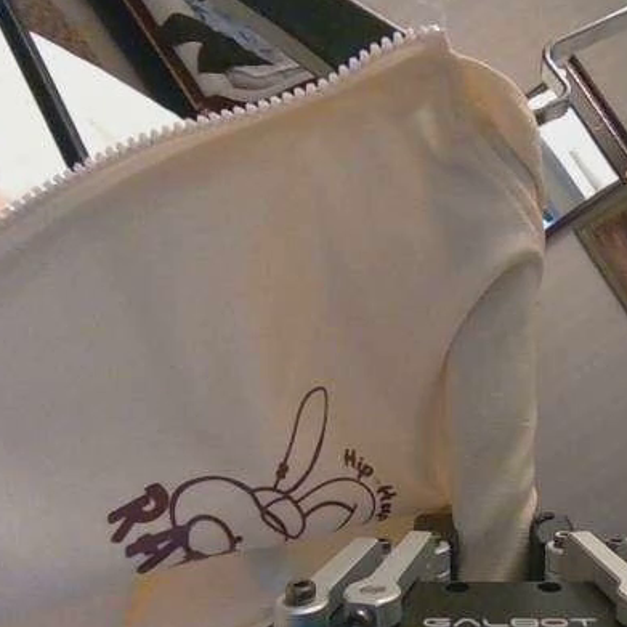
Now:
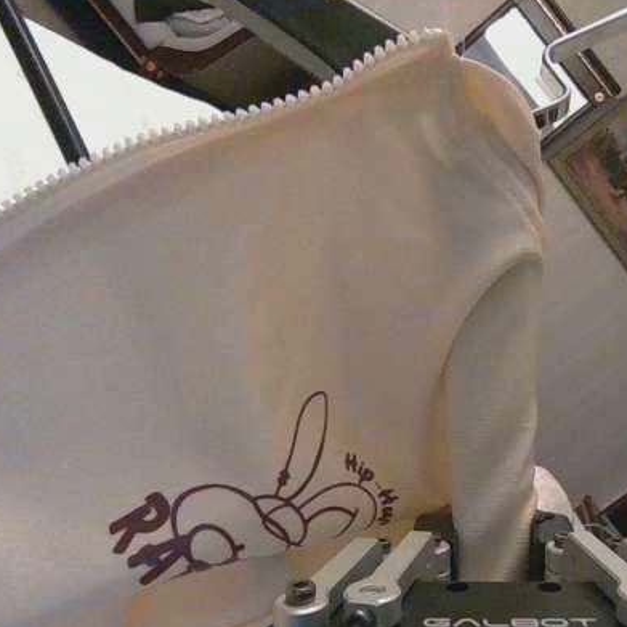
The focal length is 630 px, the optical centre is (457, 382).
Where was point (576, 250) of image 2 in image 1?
[597, 320]
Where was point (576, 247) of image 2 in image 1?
[597, 316]
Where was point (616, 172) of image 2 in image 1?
out of view
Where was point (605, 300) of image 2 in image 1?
[622, 371]
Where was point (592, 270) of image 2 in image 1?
[611, 340]
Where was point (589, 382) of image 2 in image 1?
[600, 451]
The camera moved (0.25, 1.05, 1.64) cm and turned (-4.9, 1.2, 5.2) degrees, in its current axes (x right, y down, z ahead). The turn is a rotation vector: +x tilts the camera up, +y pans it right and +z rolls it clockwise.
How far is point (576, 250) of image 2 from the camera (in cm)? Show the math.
Match in image 1: (597, 320)
Lens distortion: small
Corrected for the turn = (597, 320) rotated by (4.9, -1.2, -5.2) degrees = (576, 253)
Disparity in y = 253 − 250 = 3 px, too small to triangulate
Depth by eye ≈ 347.4 cm
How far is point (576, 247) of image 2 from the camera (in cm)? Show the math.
Match in image 1: (597, 316)
Lens distortion: small
Corrected for the turn = (597, 316) rotated by (4.9, -1.2, -5.2) degrees = (576, 249)
Disparity in y = 249 − 247 = 2 px, too small to triangulate
Depth by eye ≈ 347.2 cm
